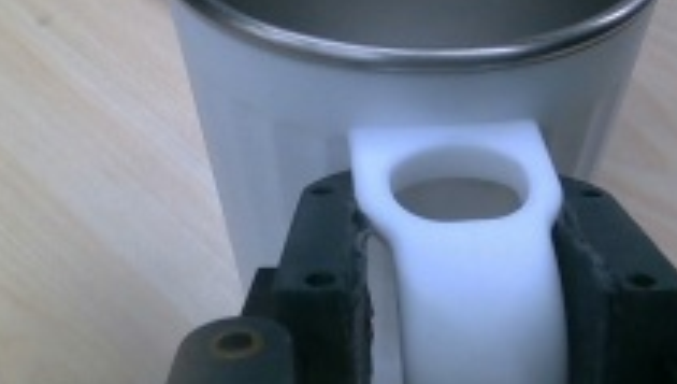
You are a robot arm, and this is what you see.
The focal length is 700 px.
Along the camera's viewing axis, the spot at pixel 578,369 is 8 cm out.
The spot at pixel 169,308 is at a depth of 20 cm.
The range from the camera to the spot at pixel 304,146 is 12 cm.
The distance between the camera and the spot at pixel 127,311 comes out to 20 cm.
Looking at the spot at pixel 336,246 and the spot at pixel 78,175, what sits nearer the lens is the spot at pixel 336,246.
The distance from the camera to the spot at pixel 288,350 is 7 cm.
